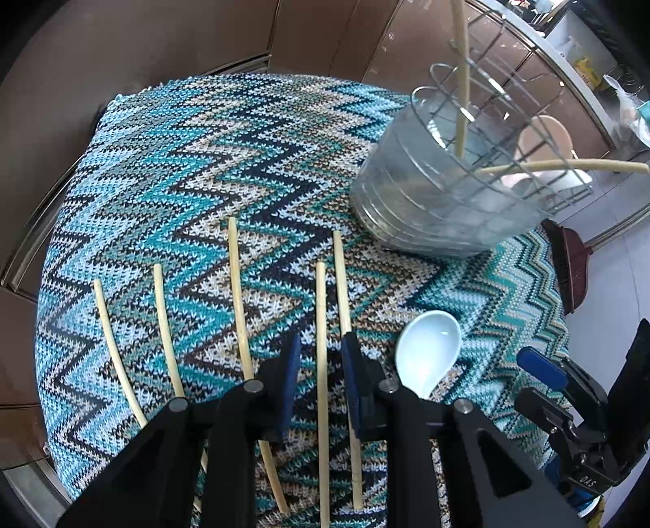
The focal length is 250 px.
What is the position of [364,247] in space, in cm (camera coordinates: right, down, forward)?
(3.0, -1.8, 17.3)

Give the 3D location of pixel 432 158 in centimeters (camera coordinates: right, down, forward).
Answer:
(5.1, -5.4, 9.9)

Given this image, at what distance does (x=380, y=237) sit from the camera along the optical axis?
17.1 centimetres

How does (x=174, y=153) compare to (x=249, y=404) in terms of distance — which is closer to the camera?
(x=249, y=404)

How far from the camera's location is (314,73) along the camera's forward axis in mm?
505

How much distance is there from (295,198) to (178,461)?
165 mm

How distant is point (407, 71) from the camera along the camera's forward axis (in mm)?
658

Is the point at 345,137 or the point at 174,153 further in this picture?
the point at 345,137

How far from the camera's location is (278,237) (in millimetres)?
158

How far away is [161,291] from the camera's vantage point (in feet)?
0.416

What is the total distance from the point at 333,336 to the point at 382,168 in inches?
4.05

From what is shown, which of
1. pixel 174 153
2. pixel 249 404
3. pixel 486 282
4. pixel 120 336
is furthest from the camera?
pixel 486 282

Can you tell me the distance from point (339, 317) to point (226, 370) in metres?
0.074

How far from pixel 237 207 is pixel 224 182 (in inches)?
0.98

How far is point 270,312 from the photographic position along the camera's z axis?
5.62 inches

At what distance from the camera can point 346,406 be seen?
13.5cm

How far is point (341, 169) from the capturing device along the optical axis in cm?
19.1
